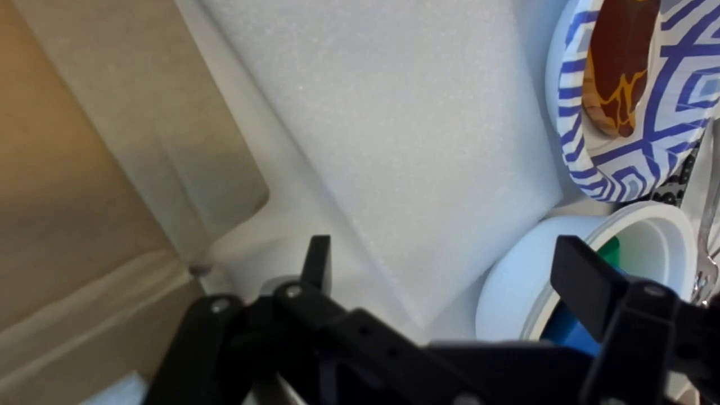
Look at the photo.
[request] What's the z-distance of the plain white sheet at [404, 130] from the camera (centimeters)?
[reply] 18.7 cm.
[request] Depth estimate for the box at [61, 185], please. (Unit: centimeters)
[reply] 13.1 cm.
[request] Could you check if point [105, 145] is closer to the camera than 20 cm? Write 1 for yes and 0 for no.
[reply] 1
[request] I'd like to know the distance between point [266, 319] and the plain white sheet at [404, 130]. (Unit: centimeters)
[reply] 10.9 cm.
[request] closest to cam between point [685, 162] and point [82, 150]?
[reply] Point [82, 150].
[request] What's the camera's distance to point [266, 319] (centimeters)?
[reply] 11.2 cm.
